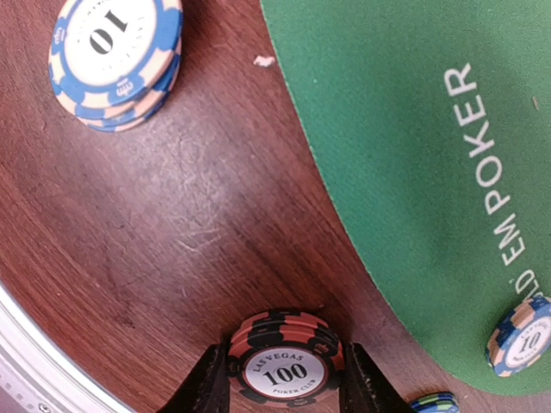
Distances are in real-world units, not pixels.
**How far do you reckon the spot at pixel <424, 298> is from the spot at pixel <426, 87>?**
Roughly 6.6 centimetres in a straight line.

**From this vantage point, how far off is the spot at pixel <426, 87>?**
Maybe 6.7 centimetres.

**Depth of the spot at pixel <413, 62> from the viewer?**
It's 6.6 centimetres away.

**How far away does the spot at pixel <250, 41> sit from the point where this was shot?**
6.8 centimetres, roughly.

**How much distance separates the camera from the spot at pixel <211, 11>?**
Roughly 6.5 centimetres from the viewpoint.

